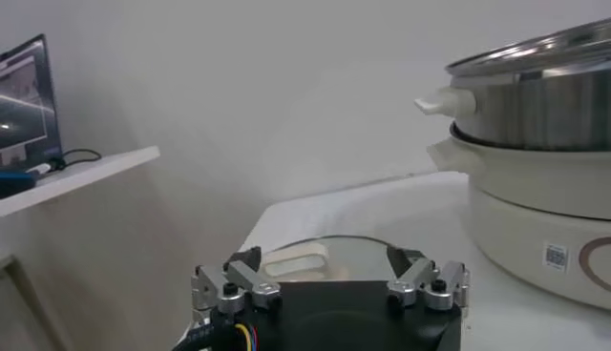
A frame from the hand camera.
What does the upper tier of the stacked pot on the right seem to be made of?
It seems to be made of shiny metal, probably stainless steel.

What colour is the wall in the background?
The wall is a pale greyish white.

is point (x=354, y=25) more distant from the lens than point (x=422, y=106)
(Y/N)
Y

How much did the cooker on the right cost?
The photo doesn't show what the cooker cost, so I can't tell.

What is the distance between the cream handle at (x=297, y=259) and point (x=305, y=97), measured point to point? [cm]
about 40.5 cm

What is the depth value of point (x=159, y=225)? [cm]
about 83.3 cm

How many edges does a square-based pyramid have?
Eight edges.

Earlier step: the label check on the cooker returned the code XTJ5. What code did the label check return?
The label check returned the code XTJ5.

